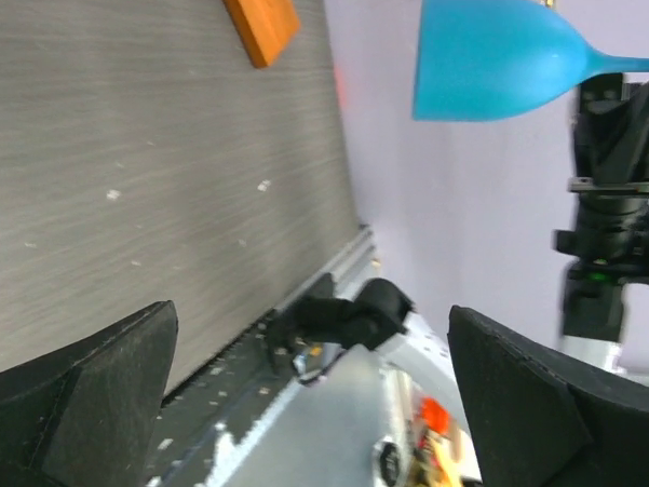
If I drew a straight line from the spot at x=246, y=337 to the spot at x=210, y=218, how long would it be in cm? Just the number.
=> 15.0
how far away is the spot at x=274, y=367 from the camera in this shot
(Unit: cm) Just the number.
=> 59.4
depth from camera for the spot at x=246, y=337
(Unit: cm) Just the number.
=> 55.2
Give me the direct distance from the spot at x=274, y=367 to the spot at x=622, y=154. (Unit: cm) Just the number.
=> 43.8
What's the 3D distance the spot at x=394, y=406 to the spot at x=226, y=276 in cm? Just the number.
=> 65.3
